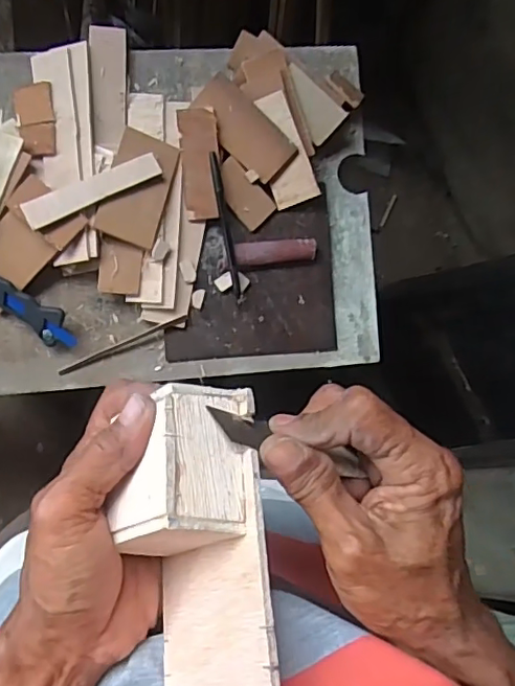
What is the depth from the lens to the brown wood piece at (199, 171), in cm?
60.1
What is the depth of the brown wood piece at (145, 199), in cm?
58.9
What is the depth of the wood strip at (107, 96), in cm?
59.4
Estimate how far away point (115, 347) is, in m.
0.605
